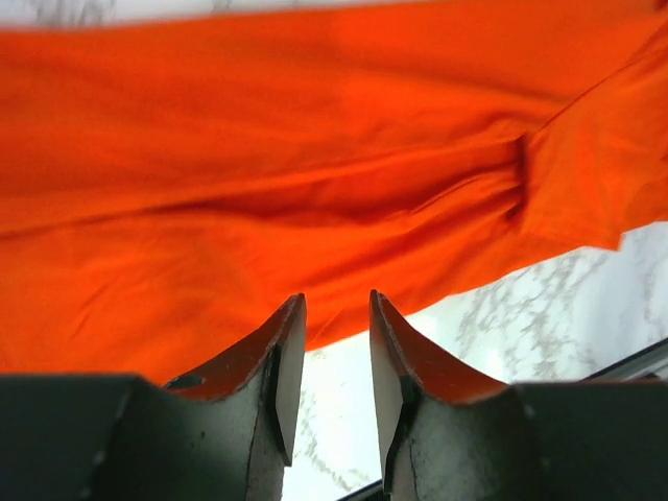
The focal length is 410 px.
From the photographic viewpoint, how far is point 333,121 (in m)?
0.245

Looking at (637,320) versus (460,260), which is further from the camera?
(637,320)

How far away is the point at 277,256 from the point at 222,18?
13.5 centimetres

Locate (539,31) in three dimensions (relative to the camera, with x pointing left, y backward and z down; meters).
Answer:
(-0.138, -0.281, -0.153)

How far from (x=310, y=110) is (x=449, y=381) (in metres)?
0.198

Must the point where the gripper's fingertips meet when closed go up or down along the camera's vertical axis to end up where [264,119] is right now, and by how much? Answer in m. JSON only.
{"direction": "up", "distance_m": 0.093}

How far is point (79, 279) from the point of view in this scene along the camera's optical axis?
221 millimetres

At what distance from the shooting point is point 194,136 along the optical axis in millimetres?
218

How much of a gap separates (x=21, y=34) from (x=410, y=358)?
21.9cm

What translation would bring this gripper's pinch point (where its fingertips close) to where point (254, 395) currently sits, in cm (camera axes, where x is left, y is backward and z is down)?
(1.2, 8.3, 0.5)

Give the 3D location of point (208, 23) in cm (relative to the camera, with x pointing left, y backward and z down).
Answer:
(6.7, -20.6, -11.6)

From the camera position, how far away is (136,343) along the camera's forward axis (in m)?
0.246

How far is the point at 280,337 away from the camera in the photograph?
0.329ft

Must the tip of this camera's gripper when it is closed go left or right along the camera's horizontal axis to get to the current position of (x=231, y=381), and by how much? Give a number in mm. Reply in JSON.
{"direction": "left", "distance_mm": 18}

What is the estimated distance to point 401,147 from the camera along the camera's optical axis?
0.268 m

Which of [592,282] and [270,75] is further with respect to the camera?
[592,282]

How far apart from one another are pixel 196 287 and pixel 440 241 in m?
0.173

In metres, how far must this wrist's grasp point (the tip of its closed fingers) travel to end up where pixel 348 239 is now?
0.127

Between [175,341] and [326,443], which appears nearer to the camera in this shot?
[175,341]

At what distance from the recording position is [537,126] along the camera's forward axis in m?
0.300

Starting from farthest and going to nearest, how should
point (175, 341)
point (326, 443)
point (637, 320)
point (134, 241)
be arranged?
point (637, 320) > point (326, 443) > point (175, 341) > point (134, 241)

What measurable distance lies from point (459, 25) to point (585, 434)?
0.925ft

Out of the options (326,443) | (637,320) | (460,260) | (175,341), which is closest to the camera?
(175,341)

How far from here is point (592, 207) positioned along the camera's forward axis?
361 mm

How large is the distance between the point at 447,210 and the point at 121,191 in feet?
0.693

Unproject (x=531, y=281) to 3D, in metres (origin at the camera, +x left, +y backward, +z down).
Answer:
(-0.179, -0.381, 0.027)

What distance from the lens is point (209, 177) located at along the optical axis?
227mm
